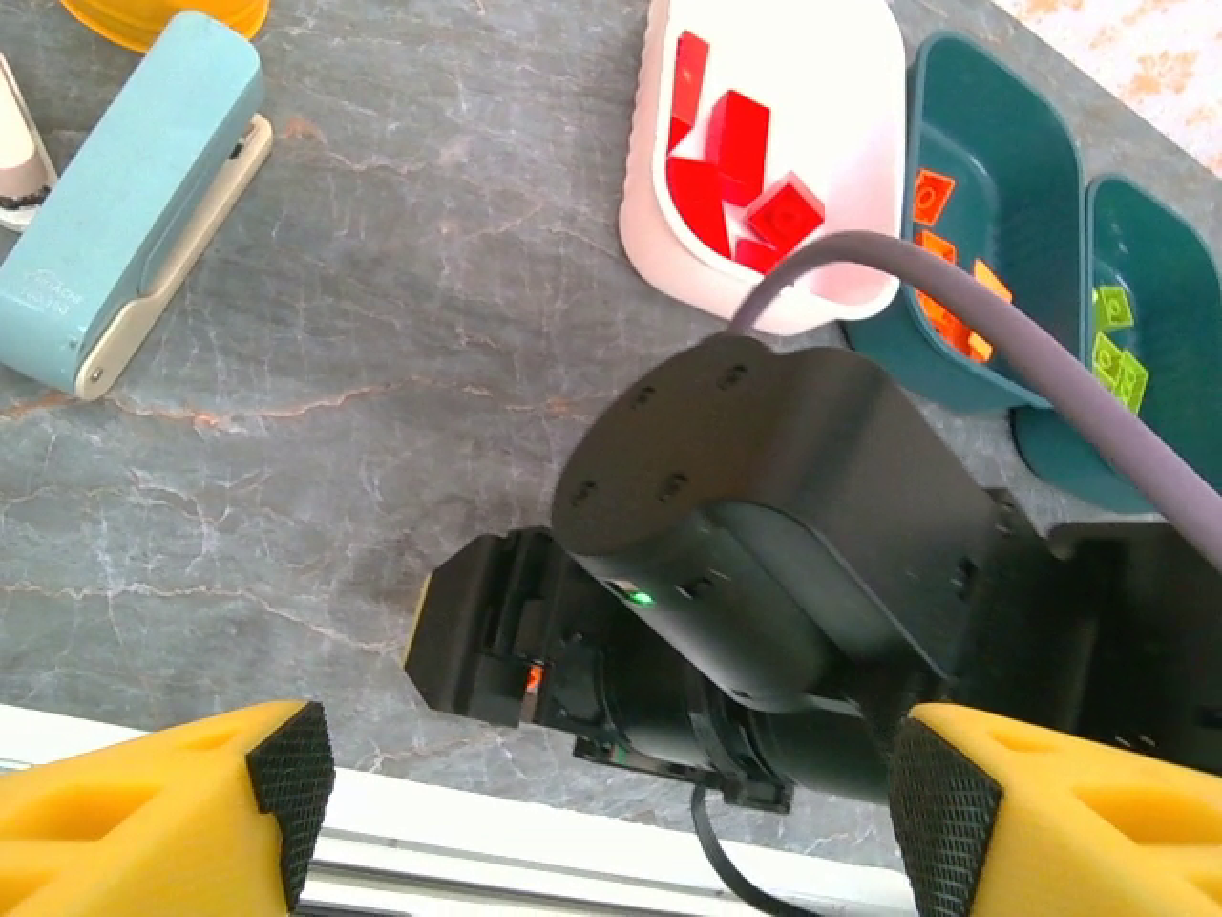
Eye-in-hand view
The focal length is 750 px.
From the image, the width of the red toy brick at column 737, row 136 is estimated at 35 millimeters.
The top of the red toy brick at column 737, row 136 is 25 millimeters above the table.
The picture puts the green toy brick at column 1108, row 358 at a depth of 566 millimeters.
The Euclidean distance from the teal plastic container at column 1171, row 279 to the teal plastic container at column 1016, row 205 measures 160 millimeters.
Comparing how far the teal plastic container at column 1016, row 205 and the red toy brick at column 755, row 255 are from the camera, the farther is the teal plastic container.
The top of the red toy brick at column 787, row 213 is 47 millimeters above the table.
